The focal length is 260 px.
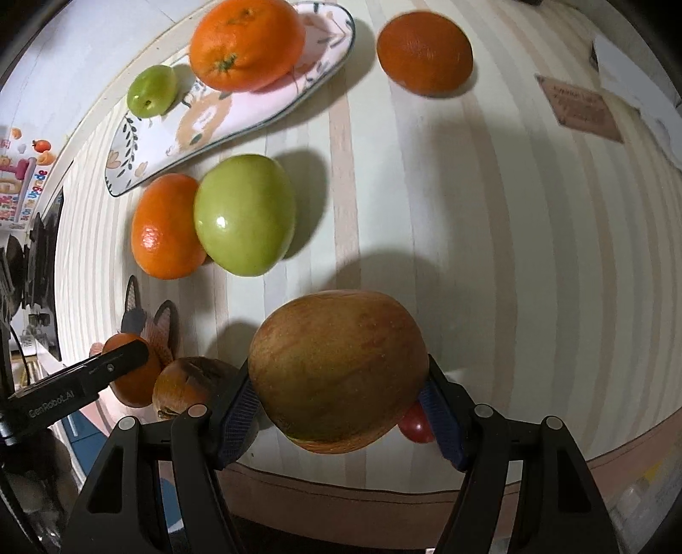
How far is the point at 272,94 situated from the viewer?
0.457 feet

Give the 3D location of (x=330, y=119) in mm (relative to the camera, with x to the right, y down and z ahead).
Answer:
(-6, -104, 137)

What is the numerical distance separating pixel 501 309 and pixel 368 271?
7.1 centimetres

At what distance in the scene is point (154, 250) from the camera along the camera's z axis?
0.366 feet

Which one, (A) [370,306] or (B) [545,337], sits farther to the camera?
(B) [545,337]

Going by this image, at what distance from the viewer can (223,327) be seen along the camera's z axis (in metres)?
0.157

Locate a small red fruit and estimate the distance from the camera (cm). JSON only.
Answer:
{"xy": [415, 424], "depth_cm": 10.7}

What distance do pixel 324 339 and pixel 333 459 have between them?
0.357 feet

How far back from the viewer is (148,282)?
18.1 centimetres

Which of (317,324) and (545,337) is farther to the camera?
(545,337)

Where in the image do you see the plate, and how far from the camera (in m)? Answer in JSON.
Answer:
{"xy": [141, 157], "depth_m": 0.181}

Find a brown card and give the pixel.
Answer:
[579, 106]

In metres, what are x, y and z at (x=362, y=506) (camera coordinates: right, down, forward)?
(0.016, 0.146, 0.132)

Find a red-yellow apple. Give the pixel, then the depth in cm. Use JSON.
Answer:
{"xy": [336, 366], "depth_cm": 7.3}

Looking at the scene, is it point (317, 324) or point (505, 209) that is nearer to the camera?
point (317, 324)

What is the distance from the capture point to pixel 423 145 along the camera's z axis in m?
0.123

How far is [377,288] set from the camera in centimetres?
13.1

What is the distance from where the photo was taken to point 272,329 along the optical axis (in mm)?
84

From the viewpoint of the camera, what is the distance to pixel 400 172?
127mm

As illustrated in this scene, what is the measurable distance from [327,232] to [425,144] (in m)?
0.074
